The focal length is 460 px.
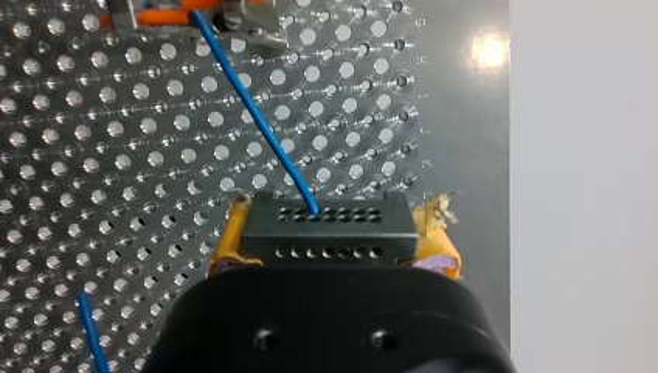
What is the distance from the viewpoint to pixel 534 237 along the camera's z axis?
0.307m

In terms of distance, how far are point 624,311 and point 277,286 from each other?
33.1 cm

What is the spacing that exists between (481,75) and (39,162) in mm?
271

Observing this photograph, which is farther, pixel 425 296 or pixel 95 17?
pixel 95 17

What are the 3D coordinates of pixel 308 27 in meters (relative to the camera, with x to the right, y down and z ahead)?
(-0.011, -0.093, 0.264)

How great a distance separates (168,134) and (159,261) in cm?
8.4

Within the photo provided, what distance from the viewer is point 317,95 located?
27.4 cm

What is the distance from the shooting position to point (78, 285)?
308mm

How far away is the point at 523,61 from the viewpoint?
0.906 ft

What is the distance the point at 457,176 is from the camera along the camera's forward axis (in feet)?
0.941

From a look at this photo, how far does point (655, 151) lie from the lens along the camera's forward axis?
293 millimetres

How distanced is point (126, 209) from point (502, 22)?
0.250 metres

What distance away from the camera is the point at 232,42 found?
0.870 feet

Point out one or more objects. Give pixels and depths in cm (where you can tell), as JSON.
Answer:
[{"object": "thin blue cable", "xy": [256, 117]}, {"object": "perforated metal table", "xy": [93, 179], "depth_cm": 28.8}]

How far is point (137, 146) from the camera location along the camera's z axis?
0.282 meters

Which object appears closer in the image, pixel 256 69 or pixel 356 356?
pixel 356 356

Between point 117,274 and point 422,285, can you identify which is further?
point 117,274

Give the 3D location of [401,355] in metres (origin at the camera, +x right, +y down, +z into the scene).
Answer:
(0.011, 0.024, 0.069)
